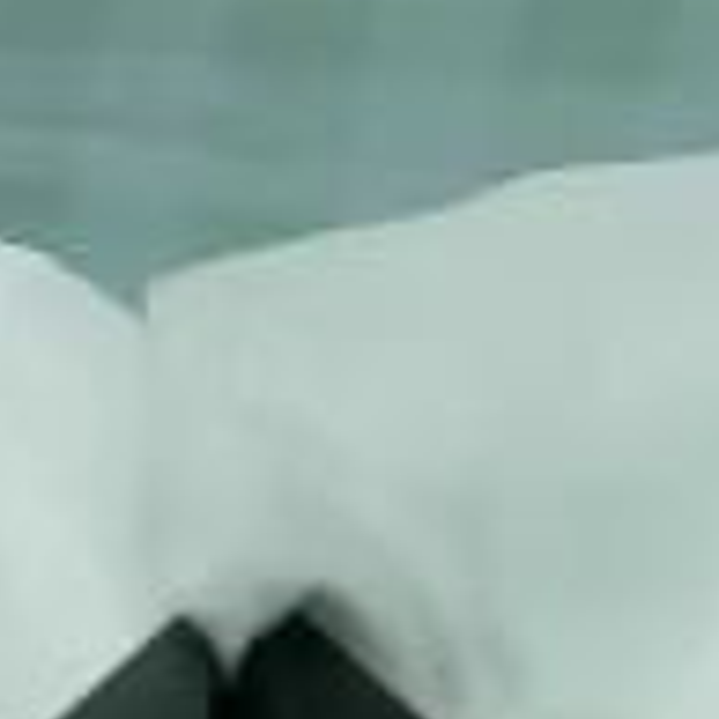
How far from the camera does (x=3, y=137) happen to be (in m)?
0.48

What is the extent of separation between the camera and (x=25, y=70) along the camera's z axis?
1.563 ft

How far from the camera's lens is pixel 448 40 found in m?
0.44

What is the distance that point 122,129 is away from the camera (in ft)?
1.53

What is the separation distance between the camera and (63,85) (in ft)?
1.55

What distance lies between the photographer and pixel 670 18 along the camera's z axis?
0.42 metres

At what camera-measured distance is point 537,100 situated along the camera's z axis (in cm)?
43.2

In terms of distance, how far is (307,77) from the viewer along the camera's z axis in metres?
0.45

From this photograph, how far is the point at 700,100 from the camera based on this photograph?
0.42 m
